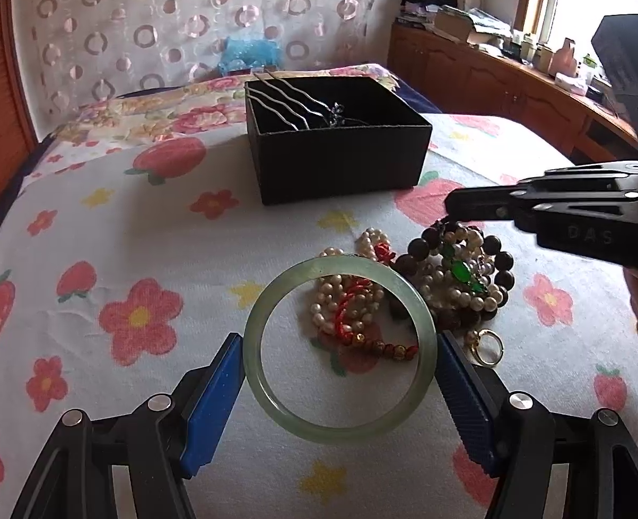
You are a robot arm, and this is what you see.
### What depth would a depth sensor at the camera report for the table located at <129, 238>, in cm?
20.7 centimetres

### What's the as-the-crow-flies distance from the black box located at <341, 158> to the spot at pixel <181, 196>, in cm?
12.8 centimetres

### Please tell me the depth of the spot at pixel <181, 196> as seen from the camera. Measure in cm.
23.9 centimetres

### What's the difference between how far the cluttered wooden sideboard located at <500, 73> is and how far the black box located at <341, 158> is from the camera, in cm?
97.8 centimetres

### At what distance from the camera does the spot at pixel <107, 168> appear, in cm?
27.2 centimetres

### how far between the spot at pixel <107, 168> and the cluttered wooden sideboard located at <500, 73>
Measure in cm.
162.8 centimetres

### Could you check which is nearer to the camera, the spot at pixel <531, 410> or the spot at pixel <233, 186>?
the spot at pixel <531, 410>

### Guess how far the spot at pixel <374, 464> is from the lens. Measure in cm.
12.0 centimetres

